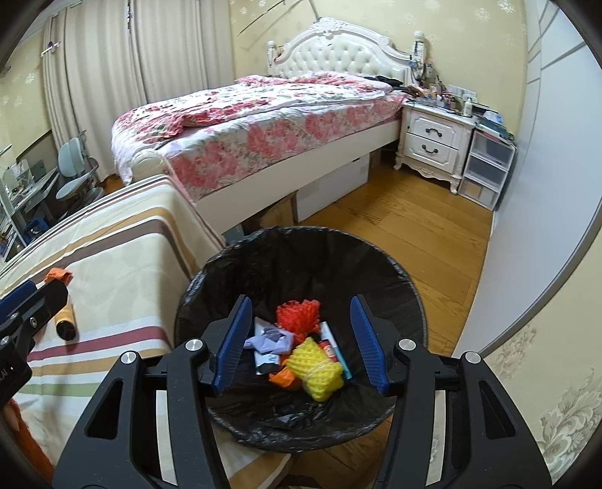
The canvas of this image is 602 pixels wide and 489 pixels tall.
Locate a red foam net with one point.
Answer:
(297, 314)

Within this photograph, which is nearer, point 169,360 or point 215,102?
point 169,360

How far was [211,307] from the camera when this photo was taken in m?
0.277

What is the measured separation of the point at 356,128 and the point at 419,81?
99.5 centimetres

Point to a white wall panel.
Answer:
(546,188)

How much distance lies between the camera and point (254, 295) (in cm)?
33.8

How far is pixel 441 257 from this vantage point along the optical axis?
39.47 inches

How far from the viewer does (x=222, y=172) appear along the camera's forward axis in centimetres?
70.2

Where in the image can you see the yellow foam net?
(318, 367)

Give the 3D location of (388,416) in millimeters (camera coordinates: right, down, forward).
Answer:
(70, 143, 140)

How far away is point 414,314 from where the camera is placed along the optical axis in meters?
0.219

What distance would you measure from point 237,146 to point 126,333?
0.684 m

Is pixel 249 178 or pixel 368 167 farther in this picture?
pixel 368 167

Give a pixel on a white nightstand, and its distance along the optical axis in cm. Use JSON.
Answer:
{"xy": [433, 143], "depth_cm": 132.2}

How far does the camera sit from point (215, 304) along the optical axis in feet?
0.935

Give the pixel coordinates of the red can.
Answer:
[331, 352]

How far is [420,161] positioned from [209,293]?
5.519 feet

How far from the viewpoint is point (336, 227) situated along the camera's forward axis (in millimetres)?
1208

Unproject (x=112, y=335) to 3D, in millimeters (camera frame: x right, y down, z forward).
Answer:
(-157, 77, 132)

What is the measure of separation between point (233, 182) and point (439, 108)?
4.994ft

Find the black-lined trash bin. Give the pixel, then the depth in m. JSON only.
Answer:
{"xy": [301, 256], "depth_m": 0.337}

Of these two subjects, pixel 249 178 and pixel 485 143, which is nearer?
pixel 249 178

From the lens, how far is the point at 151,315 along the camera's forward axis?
153 millimetres
